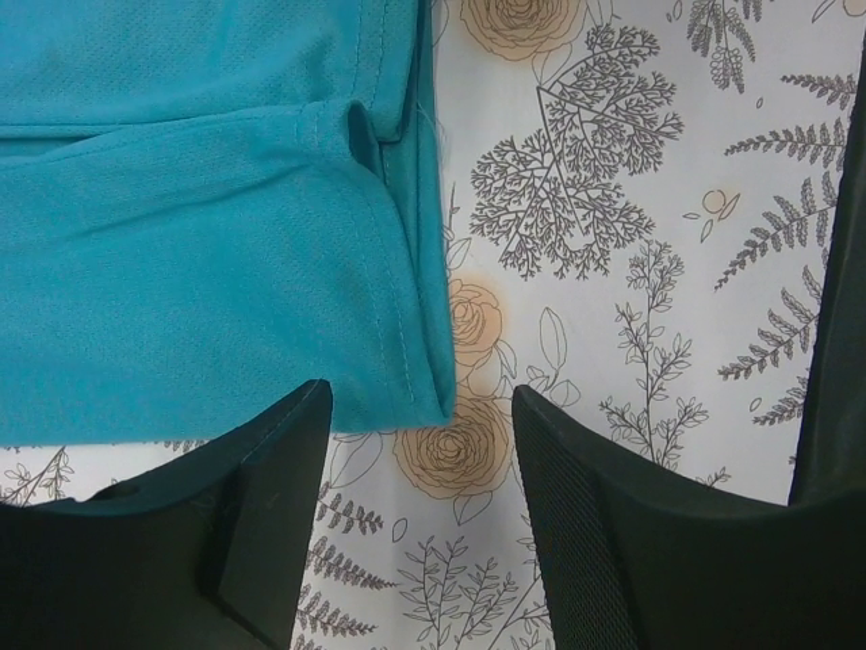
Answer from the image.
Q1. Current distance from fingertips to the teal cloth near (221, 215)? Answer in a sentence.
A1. It's 0.09m.

